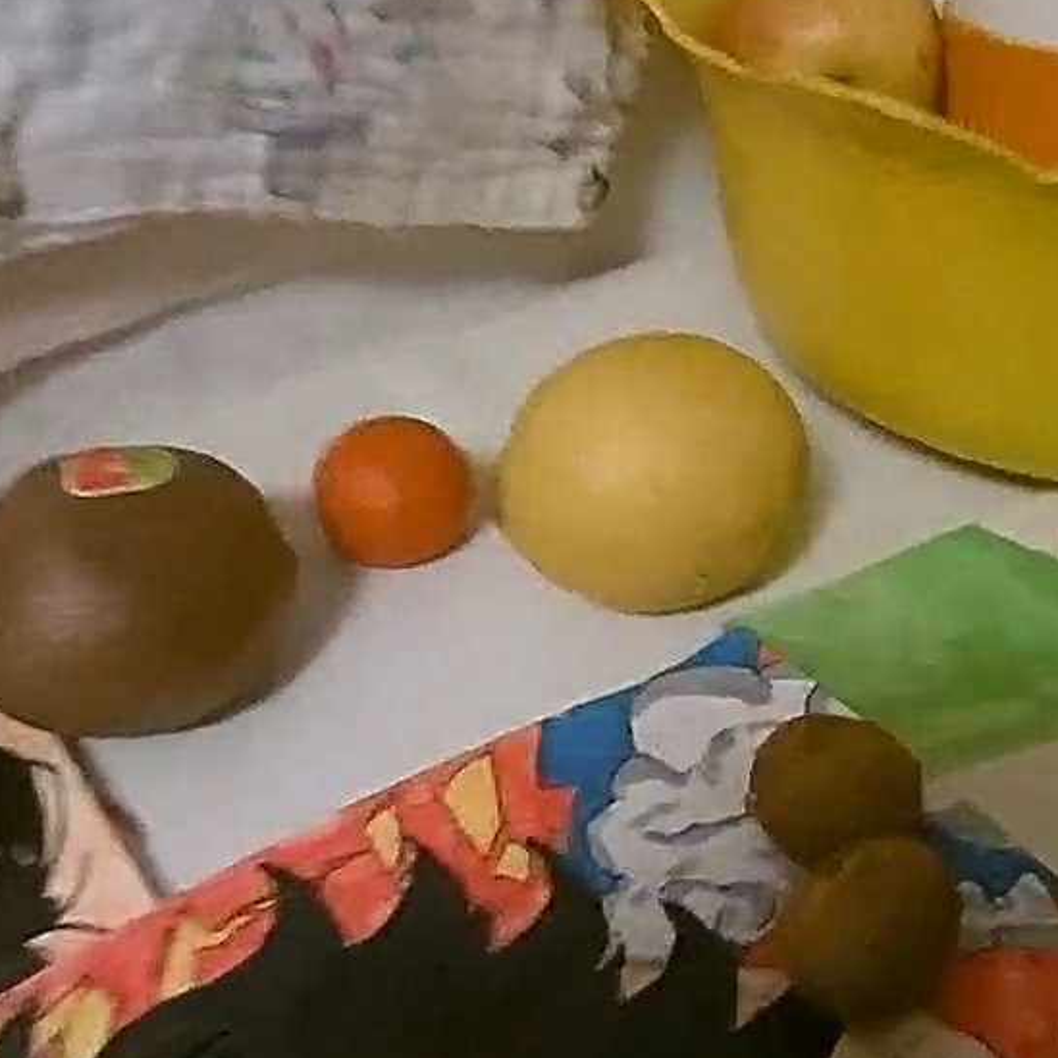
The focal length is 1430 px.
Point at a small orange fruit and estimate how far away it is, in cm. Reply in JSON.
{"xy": [392, 492], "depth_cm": 29.1}
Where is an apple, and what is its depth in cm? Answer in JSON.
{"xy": [831, 22], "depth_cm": 29.1}
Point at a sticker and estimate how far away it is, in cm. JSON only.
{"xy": [118, 473], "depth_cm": 24.3}
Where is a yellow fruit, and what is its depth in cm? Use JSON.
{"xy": [654, 471], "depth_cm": 26.7}
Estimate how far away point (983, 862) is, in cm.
23.9
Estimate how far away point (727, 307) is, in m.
0.384
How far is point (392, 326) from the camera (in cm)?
36.4
